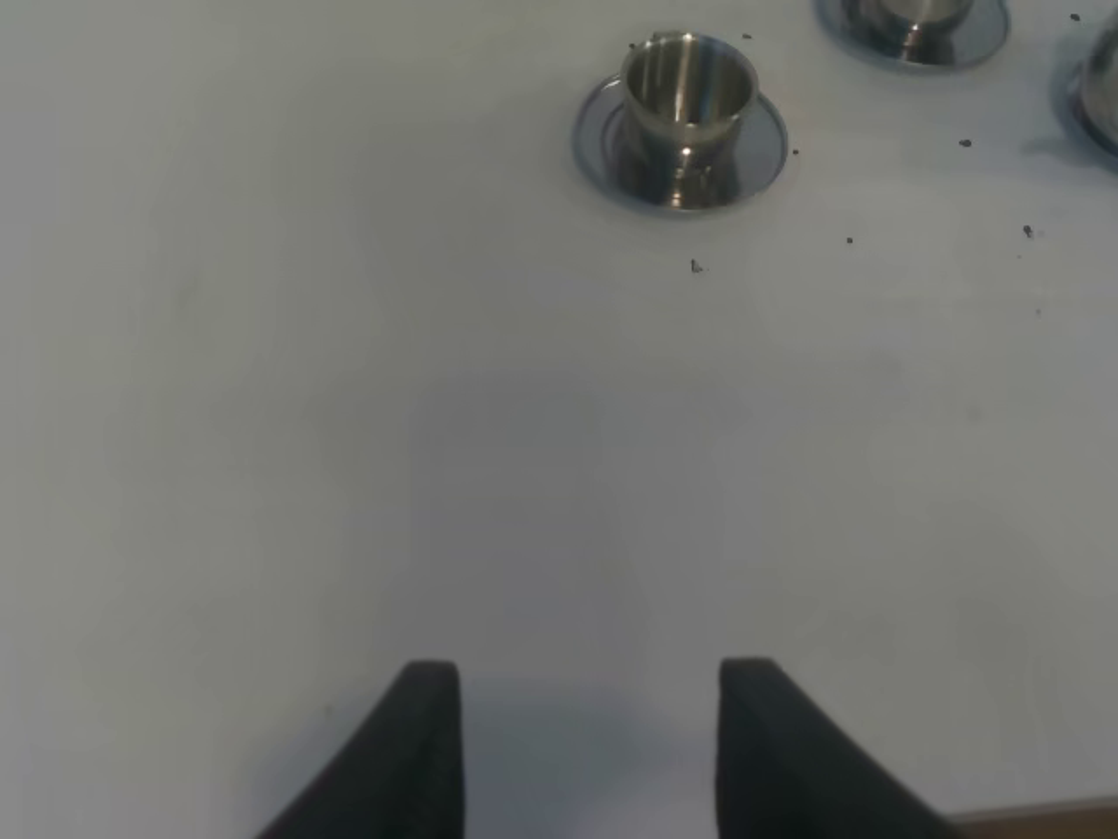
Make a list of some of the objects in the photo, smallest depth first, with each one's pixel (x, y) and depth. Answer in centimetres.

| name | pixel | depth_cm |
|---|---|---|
| stainless steel cup | [687, 95] | 50.2 |
| stainless steel saucer | [757, 156] | 50.4 |
| stainless steel saucer | [968, 39] | 55.5 |

